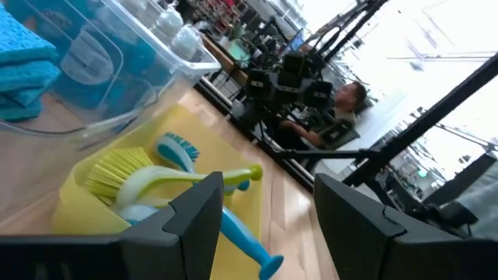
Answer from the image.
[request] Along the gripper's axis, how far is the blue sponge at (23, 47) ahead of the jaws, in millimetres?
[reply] 125 mm
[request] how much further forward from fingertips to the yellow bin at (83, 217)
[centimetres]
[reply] 6.0 cm
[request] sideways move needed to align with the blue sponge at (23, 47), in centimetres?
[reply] 19.9 cm left
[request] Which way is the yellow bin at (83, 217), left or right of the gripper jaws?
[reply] left
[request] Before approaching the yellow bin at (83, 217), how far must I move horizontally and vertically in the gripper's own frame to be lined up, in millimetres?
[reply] 136 mm left / 62 mm down
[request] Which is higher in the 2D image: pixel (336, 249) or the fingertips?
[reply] the fingertips
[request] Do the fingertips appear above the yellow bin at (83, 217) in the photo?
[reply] yes
